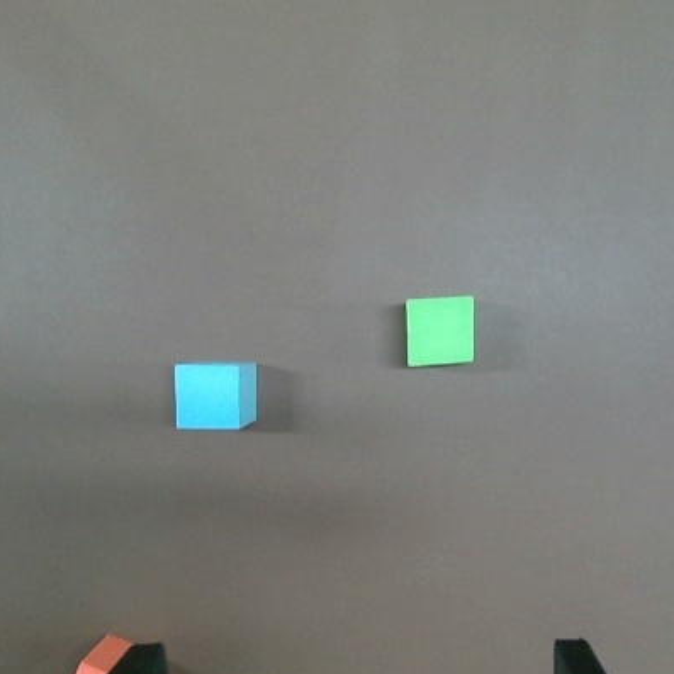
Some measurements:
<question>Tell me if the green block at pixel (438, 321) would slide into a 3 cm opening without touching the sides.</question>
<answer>No</answer>
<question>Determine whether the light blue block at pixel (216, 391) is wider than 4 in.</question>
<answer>No</answer>
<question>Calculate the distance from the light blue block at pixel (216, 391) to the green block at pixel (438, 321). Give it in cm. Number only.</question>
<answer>21.2</answer>
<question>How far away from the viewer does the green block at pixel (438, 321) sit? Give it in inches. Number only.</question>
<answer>23.2</answer>
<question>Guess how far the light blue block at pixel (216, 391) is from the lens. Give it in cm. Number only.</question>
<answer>59.9</answer>
